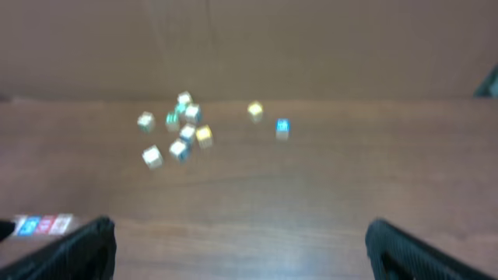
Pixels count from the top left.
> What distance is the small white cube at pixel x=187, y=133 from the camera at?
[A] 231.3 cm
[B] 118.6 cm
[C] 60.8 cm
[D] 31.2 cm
C
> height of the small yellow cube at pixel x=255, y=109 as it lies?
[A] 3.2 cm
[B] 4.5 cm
A
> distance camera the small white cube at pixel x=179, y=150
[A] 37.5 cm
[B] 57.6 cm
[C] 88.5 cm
B
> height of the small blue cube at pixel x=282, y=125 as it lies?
2.7 cm
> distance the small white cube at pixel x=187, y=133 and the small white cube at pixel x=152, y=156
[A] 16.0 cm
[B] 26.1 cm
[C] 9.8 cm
C
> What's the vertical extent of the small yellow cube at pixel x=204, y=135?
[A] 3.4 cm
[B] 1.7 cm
A
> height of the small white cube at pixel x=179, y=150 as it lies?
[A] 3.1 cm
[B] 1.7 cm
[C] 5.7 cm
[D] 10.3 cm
A
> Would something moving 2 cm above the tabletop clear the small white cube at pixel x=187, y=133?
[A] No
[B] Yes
A
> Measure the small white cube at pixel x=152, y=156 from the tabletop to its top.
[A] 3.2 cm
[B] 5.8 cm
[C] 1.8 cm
A
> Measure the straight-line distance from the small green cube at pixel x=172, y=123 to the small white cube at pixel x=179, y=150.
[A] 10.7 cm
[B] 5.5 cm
A
